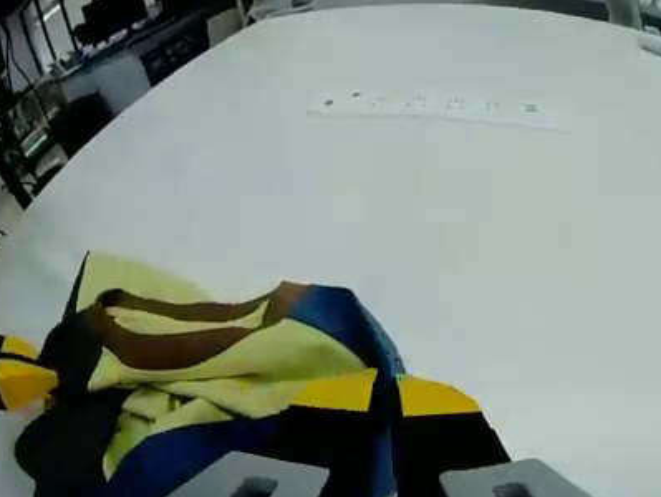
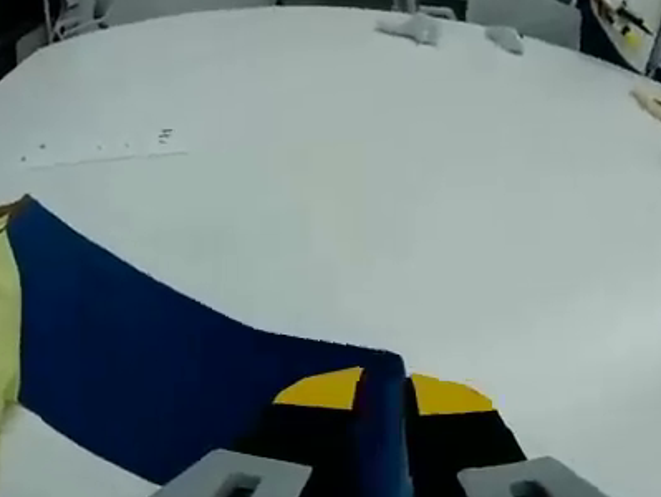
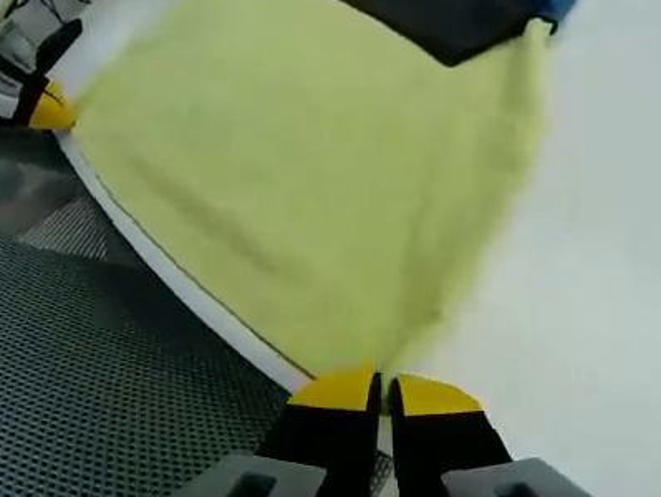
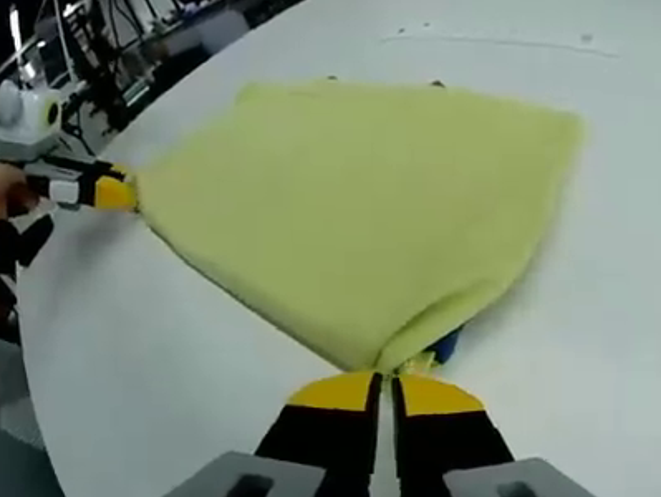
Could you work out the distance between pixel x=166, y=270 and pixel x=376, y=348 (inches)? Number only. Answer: 6.9
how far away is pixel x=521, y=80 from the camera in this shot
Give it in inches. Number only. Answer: 9.1
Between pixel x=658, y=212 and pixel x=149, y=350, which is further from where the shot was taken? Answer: pixel x=149, y=350
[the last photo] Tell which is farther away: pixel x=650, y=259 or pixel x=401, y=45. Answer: pixel x=401, y=45
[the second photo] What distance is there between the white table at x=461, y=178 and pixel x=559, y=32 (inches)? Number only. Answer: 37.0
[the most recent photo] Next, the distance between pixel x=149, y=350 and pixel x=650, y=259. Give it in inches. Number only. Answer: 11.4
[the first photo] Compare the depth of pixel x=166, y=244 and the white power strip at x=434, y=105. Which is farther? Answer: white power strip at x=434, y=105
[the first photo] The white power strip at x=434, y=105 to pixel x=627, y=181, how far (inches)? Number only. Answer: 8.3
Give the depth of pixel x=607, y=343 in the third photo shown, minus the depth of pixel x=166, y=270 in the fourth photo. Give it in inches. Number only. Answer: -5.1
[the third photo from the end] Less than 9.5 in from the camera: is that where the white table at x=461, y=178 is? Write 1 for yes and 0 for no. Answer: 0
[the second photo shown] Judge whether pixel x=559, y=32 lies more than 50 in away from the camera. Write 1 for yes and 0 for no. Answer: 0
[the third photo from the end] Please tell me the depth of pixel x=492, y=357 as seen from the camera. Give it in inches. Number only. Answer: 7.9
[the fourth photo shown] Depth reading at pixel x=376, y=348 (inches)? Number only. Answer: 5.5
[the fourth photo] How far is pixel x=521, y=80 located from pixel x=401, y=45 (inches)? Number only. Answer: 6.6
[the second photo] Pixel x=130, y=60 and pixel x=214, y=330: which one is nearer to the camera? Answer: pixel x=214, y=330
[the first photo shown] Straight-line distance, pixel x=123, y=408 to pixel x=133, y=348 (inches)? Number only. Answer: 1.8
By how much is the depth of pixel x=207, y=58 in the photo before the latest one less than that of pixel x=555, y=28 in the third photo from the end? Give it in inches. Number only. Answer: 20.9
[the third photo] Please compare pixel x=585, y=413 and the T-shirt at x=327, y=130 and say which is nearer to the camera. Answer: pixel x=585, y=413
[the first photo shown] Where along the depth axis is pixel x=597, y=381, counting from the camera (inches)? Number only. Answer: 5.3
